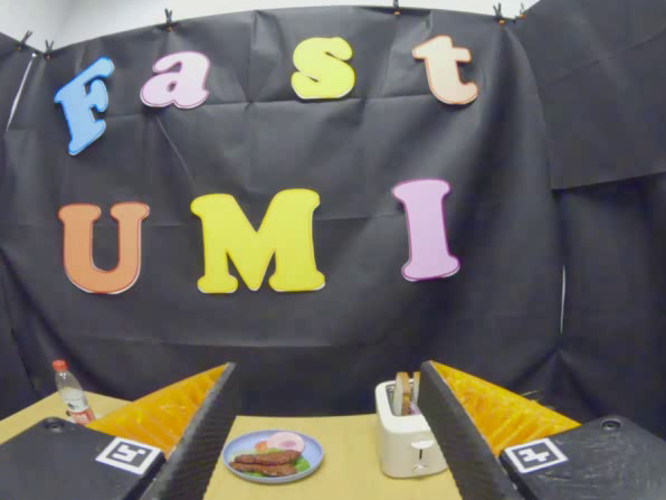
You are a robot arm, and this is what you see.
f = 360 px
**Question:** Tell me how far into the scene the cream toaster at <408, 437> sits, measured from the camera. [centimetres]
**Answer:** The cream toaster at <408, 437> sits about 43.1 centimetres away.

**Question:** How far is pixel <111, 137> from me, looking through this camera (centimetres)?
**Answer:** Maybe 77.7 centimetres.

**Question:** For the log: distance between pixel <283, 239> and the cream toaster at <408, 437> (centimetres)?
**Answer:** Close to 54.6 centimetres.

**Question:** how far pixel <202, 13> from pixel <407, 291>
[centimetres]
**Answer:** They're about 105.0 centimetres apart.

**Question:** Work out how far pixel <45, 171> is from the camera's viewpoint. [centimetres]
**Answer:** It's roughly 76.6 centimetres from the lens.

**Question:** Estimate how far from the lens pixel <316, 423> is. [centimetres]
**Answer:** I'd estimate 71.9 centimetres.

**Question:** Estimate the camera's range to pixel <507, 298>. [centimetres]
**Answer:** The camera is 82.2 centimetres from pixel <507, 298>.

